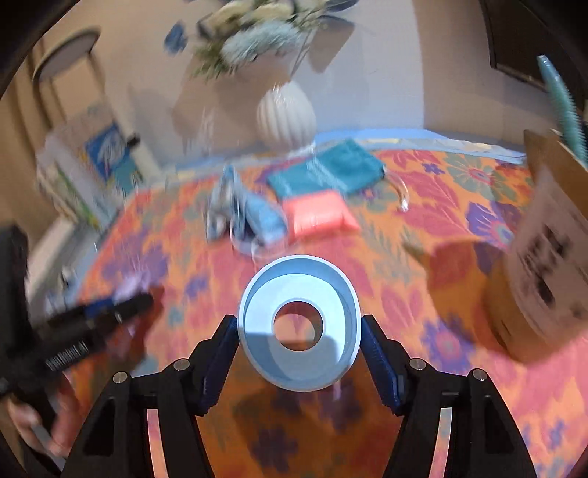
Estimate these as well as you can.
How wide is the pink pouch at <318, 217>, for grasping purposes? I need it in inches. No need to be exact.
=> 2 in wide.
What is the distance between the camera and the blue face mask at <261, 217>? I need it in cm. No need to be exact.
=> Approximately 20 cm.
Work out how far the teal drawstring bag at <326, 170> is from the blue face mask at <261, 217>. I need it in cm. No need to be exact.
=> Estimated: 12 cm.
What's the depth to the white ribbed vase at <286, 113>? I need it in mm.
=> Estimated at 268 mm.
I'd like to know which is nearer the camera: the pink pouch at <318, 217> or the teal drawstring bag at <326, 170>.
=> That would be the pink pouch.
